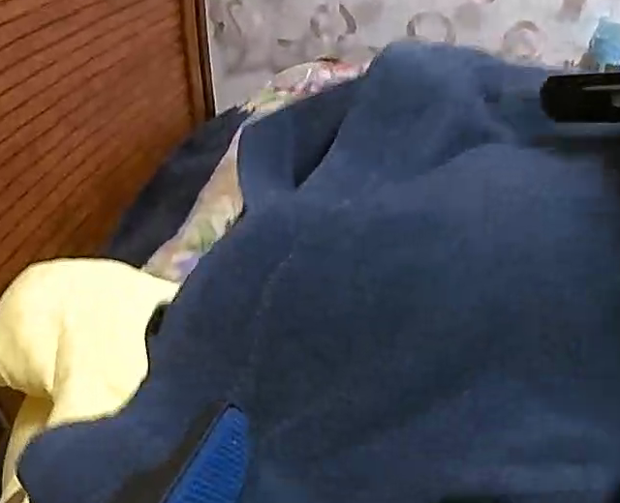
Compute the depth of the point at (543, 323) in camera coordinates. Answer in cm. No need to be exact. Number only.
12

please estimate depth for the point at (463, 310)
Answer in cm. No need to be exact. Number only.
13

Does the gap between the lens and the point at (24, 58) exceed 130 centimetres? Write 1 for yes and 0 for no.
0

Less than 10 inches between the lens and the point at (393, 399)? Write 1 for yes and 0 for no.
1

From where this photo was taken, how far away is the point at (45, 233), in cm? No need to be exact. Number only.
69

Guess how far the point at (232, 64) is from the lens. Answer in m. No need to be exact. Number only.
2.04

